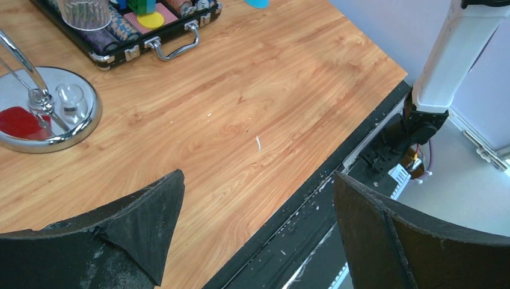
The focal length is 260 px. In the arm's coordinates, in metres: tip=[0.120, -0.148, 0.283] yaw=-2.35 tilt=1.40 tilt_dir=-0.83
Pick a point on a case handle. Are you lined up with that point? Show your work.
Case handle: at (153, 43)
Going straight down, the gripper lands at: (202, 245)
Error right in the picture ≈ -0.132 m
Error up in the picture ≈ 0.340 m
Picture right, in the arm's axes = (cos(yaw), sin(yaw)) = (cos(-2.35), sin(-2.35)) = (-0.703, -0.711)
Picture up, in the arm's axes = (-sin(yaw), cos(yaw)) = (0.711, -0.703)
Move = error right · picture right + error up · picture up = -0.132 · (-0.703, -0.711) + 0.340 · (0.711, -0.703) = (0.335, -0.145) m
Goal = tip + move = (0.120, -0.148) + (0.335, -0.145) = (0.455, -0.293) m
Distance to move = √(0.335² + (-0.145)²) = 0.365 m
Lined up (within 0.02 m)? 0.365 ≥ 0.02, so no
